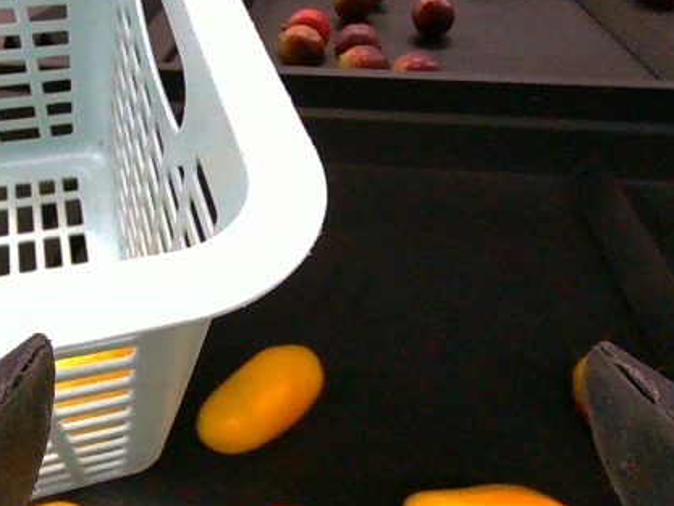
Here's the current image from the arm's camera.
The point at (96, 149) vs the point at (299, 147): how much deeper into the scene is the first, in m? No need to be exact.
about 0.23 m
How far from the point at (96, 149) is the point at (240, 4), in m? No need to be exact.
about 0.23 m
Roughly how far is the point at (102, 312) from the point at (299, 147) in the actual scene, in m? No need to be exact.
about 0.06 m
